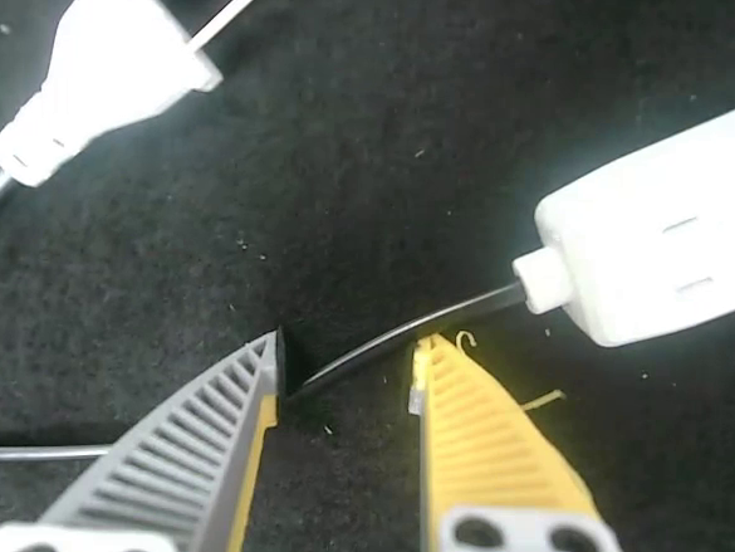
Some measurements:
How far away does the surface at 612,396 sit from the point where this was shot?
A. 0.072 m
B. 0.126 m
B. 0.126 m
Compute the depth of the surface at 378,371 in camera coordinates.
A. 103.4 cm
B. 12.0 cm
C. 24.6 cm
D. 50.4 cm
B. 12.0 cm
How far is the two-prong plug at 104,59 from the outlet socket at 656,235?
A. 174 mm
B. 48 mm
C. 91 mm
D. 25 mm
C. 91 mm
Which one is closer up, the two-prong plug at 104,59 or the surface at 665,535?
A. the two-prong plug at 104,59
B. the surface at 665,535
A. the two-prong plug at 104,59
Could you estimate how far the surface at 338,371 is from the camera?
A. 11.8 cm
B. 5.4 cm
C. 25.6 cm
A. 11.8 cm
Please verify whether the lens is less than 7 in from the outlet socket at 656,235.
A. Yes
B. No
A. Yes
